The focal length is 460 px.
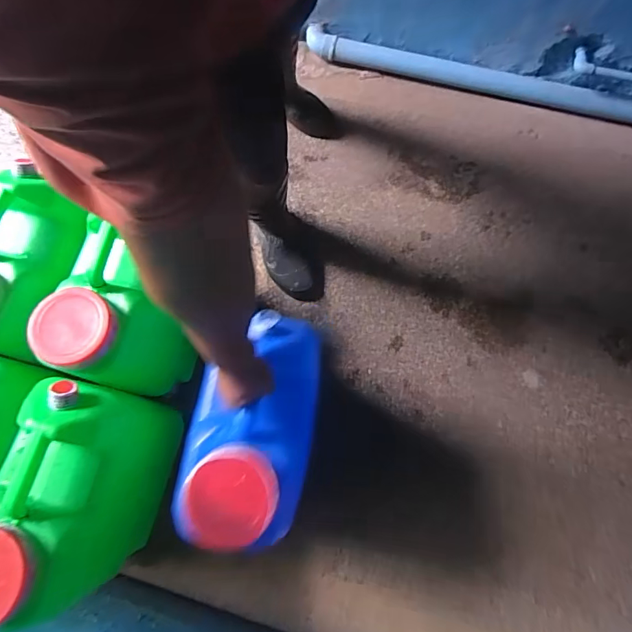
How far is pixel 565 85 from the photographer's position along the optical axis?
1.279 m

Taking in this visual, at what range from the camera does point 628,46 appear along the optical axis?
3.696 feet

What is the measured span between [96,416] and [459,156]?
1095 millimetres

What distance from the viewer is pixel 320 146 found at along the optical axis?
4.162 feet

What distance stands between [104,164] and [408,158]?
1.117 m

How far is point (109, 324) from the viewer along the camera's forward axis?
0.682 metres

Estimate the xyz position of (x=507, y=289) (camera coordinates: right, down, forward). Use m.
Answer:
(0.474, -0.070, 1.170)

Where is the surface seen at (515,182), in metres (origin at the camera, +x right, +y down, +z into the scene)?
(0.534, -0.359, 1.243)

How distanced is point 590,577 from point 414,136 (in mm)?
1098

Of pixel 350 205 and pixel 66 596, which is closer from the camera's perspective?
pixel 66 596

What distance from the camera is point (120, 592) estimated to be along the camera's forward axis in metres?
0.937

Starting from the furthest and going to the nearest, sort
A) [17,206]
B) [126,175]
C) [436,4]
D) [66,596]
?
[436,4] > [17,206] > [66,596] > [126,175]

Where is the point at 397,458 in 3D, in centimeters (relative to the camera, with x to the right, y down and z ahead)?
(17.6, 31.0, 103.9)

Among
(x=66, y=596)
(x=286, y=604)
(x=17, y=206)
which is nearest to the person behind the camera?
(x=66, y=596)

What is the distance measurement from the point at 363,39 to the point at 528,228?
71.0 centimetres

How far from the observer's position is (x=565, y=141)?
4.221 feet

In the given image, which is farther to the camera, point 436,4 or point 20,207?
point 436,4

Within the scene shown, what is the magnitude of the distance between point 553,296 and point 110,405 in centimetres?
103.8

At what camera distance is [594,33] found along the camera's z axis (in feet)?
3.665

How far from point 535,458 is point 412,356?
1.104 ft

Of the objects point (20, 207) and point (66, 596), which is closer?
point (66, 596)

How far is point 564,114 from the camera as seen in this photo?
1.292 meters

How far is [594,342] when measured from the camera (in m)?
1.151
